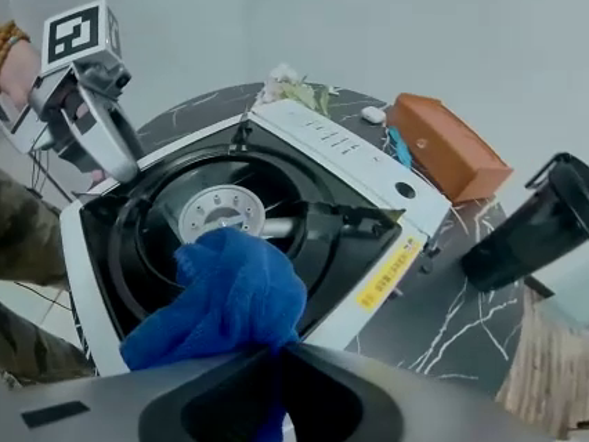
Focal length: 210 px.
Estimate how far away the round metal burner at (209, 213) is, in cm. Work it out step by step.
True span ≈ 6.9 cm
Edge pixels: (180, 216), (263, 208)
Span in the image = √((263 − 180)² + (216 − 208)²) = 83 px
Distance = focal length × true span / span in the image = 210 × 6.9 / 83 = 17.5 cm
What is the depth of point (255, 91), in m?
0.472
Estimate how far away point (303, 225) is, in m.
0.162
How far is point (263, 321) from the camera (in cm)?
10.1
